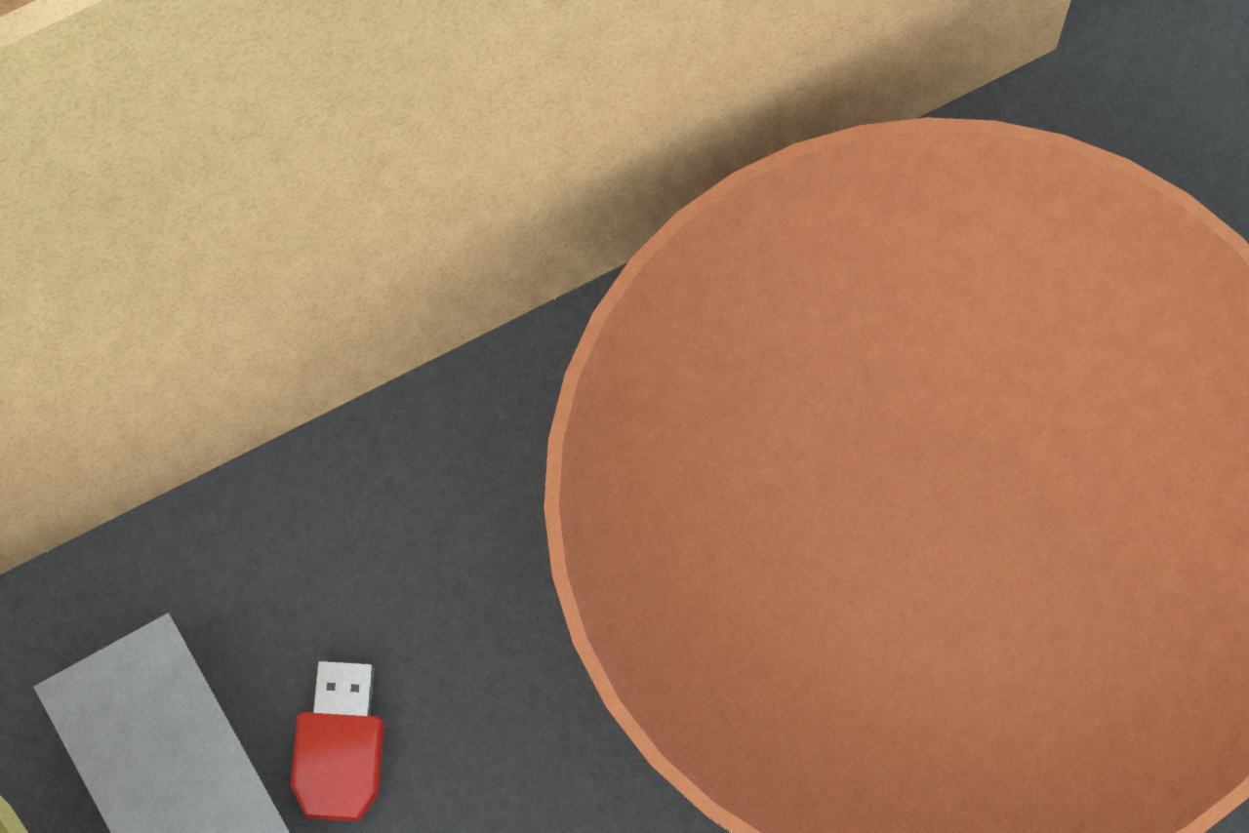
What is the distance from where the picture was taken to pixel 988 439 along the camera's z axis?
2.196 feet

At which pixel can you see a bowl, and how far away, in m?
(920,492), 0.665 m

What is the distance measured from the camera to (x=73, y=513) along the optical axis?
65.3cm

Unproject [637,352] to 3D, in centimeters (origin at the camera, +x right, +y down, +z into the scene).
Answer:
(0.3, -1.4, 64.0)

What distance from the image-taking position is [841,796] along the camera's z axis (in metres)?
0.632

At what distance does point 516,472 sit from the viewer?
67.1 cm

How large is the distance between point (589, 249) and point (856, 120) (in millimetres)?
69

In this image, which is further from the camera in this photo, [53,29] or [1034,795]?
[1034,795]

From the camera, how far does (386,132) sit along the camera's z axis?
56.0cm

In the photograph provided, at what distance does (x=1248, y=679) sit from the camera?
2.049 feet

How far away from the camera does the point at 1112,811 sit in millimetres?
620

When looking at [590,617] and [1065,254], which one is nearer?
[590,617]

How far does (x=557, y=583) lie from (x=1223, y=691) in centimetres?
14.5

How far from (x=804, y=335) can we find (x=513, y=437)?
2.74 inches

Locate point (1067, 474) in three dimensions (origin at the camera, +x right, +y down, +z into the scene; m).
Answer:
(0.099, 0.013, 0.666)

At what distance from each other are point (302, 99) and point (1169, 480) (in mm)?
229

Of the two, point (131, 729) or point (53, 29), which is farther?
point (131, 729)

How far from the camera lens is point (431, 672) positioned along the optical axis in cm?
65.6
